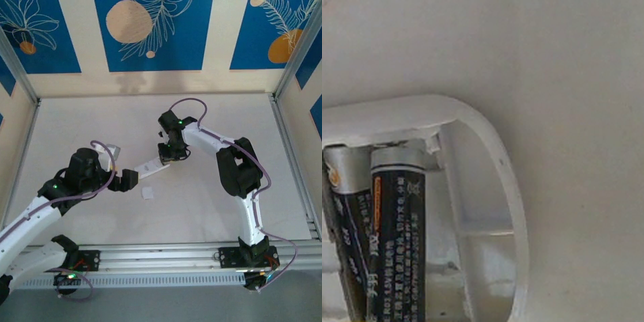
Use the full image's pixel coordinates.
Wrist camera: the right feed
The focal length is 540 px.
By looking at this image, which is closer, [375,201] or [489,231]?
[375,201]

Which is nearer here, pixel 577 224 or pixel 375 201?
pixel 375 201

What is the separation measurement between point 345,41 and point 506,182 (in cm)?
4.2

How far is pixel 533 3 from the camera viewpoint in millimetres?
99

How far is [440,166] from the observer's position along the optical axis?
0.337 ft

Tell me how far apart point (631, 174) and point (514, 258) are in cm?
2.8

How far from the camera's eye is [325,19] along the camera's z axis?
0.339ft

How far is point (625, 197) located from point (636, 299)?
0.074 feet

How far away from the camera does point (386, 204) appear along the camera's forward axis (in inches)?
3.56

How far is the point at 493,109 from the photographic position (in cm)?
10.7

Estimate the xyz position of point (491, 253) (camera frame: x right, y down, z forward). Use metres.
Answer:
(0.001, 0.019, 0.113)

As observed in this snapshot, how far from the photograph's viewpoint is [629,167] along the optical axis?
0.107m

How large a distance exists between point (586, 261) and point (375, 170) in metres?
0.049

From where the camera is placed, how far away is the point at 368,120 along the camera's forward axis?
98 mm

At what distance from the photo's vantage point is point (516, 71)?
104mm

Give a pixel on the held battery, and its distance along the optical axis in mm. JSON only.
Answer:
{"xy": [395, 266], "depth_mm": 88}

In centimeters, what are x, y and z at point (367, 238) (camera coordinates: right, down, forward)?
(-2.2, 1.5, 10.1)
